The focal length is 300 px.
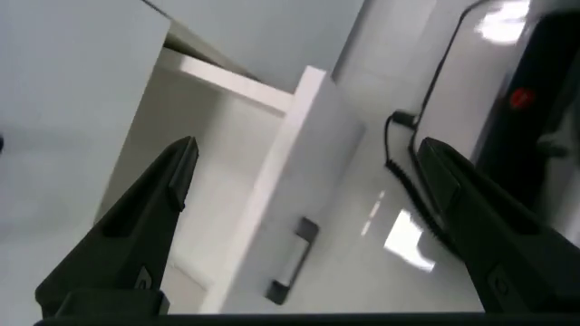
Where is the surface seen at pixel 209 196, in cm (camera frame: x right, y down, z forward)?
(-12.5, 4.4, 48.3)

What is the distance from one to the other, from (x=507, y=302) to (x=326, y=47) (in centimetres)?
55.6

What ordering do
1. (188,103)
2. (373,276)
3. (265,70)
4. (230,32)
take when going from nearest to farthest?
(230,32) < (265,70) < (188,103) < (373,276)

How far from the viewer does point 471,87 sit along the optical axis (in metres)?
0.454

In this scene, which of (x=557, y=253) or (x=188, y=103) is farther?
(x=188, y=103)

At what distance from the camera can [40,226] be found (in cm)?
27.2

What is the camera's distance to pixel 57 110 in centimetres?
24.7

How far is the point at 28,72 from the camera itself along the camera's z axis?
22.3 cm

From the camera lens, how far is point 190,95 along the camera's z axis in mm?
513

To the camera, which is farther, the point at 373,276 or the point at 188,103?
the point at 373,276

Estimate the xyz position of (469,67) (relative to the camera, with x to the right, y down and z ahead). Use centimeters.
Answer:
(28.1, -15.6, 45.5)

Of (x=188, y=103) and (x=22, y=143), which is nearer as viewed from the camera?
(x=22, y=143)

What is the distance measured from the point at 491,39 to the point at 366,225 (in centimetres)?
45.3

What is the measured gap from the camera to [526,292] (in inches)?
2.91

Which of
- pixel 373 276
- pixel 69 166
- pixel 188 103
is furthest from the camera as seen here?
pixel 373 276

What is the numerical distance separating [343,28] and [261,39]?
25.5cm

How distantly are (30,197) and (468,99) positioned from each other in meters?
0.553

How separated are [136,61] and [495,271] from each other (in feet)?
1.026

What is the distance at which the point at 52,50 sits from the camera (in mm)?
229

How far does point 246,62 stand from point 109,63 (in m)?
0.180

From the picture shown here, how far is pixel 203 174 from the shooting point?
489 mm

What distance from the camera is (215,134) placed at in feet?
1.597

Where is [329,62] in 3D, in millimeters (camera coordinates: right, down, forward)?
(85, -215, 600)
